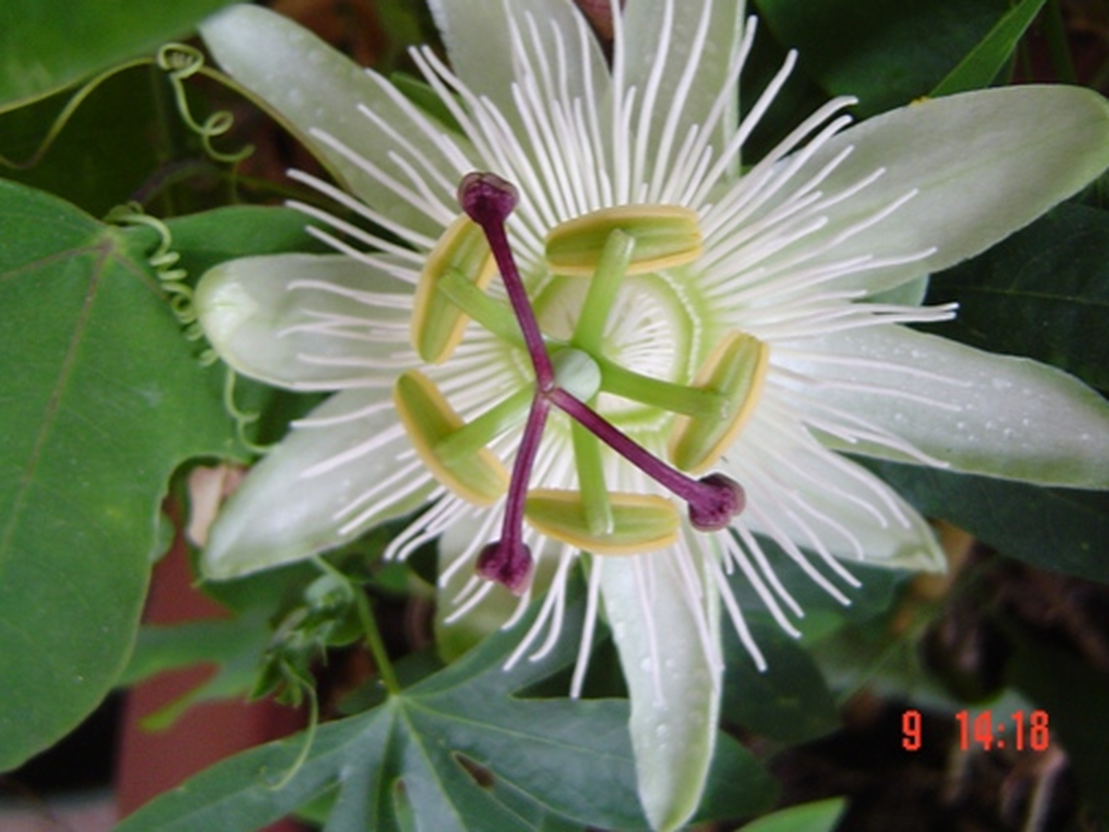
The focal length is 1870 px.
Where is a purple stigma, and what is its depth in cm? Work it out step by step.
Position in the image: (693, 492)
Edges: (551, 394), (734, 516)
Size in pixels = √((734 - 551)² + (516 - 394)²) = 220 px
True size ≈ 1.9 cm
Depth = focal length · true size / size in pixels = 1870 · 1.9 / 220 = 16.1 cm
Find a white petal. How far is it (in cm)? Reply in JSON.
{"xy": [983, 409], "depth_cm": 16.9}
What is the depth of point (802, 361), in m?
0.175
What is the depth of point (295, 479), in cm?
18.0
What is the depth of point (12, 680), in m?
0.177
